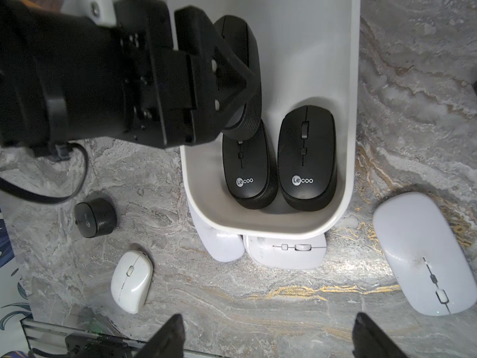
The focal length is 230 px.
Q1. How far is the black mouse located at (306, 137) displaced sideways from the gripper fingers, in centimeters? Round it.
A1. right by 3 centimeters

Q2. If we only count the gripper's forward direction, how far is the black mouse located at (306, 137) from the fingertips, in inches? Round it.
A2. about 6 inches

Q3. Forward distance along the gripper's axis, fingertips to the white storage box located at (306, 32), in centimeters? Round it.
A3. about 21 centimeters

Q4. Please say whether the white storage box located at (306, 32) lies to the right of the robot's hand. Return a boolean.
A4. true

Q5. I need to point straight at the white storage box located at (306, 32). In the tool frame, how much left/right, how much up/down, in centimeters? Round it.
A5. right by 3 centimeters and up by 12 centimeters

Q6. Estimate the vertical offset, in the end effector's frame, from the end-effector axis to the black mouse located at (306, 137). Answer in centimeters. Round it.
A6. up by 4 centimeters

